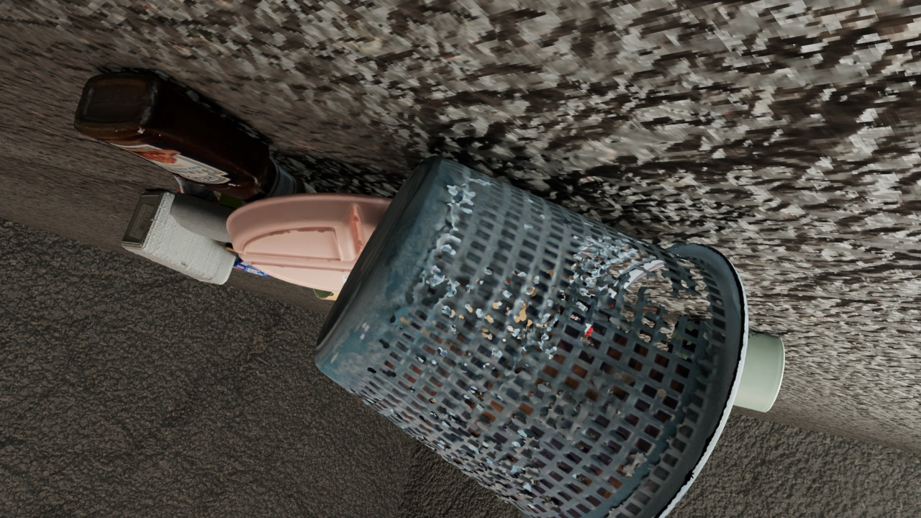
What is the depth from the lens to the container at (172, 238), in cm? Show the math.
Edge pixels: (133, 214), (236, 258)
Actual size parallel to the image plane ≈ 14.3 cm
Size in the image = √((236 - 133)² + (258 - 214)²) = 112 px
Focal length ≈ 660 px
Depth = focal length × actual size / size in the image = 660 × 14.3 / 112 = 84.3 cm
